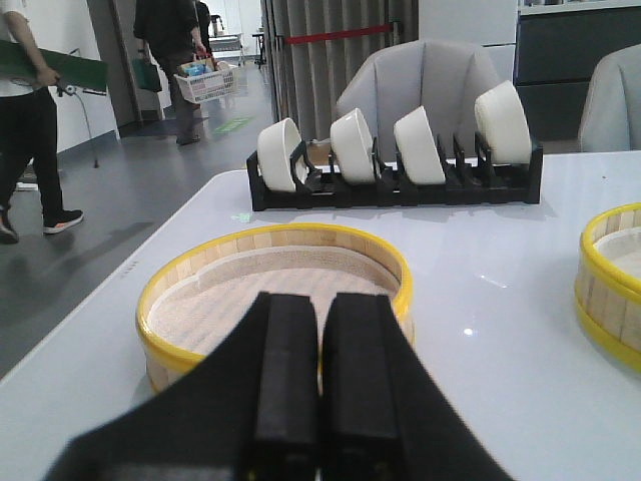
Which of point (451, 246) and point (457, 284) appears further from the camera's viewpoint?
point (451, 246)

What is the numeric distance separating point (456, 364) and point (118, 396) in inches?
10.38

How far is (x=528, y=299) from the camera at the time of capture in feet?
1.51

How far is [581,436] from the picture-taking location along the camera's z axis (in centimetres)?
31.2

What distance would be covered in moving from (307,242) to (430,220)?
211 millimetres

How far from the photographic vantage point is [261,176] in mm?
724

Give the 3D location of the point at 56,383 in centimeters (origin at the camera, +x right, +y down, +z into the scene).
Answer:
(-21.7, 13.5, 40.6)

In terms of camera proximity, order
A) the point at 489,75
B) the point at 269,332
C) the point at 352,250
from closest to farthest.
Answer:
the point at 269,332
the point at 352,250
the point at 489,75

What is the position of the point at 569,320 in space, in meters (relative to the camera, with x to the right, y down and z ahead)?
(0.213, 0.087, 0.425)

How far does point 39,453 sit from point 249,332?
331 millimetres

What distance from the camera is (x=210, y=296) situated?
459mm

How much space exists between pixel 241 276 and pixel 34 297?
211.1 cm

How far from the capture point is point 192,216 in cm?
73.6

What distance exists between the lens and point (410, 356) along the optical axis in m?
0.09

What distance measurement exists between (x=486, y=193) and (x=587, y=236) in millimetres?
253

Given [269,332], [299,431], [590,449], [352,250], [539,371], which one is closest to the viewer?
[299,431]

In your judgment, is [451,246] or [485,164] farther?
[485,164]

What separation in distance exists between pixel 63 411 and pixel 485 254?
16.91 inches

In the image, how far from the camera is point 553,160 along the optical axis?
0.84 meters

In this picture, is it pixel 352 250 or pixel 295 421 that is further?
pixel 352 250

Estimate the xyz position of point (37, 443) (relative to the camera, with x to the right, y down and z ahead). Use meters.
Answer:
(-0.199, 0.158, 0.346)

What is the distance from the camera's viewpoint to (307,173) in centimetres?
78.8

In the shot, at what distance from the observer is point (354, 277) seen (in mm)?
469
